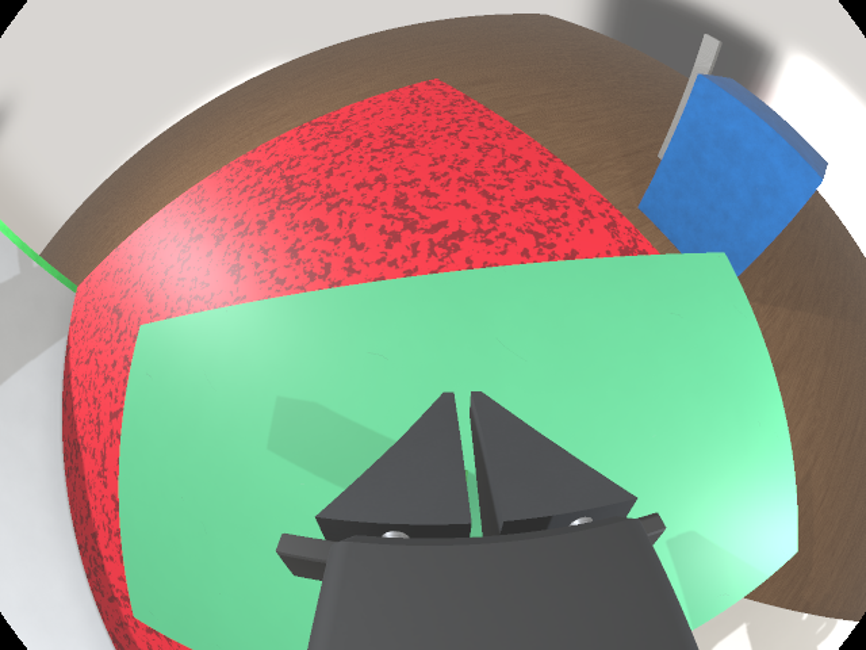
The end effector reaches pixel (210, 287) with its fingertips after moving 9.6 in left, 0.1 in up and 7.0 in forward.
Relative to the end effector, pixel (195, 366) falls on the left.
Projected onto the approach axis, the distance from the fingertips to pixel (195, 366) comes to 4.5 in.
